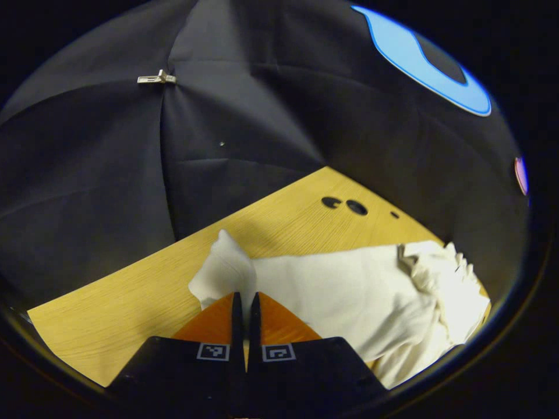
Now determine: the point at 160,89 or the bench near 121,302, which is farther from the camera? The point at 160,89
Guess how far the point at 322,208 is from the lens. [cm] 35 cm
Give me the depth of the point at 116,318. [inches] 4 in
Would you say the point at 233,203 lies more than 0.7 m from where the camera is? No
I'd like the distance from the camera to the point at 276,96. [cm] 38 cm
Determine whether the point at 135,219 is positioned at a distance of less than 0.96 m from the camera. Yes
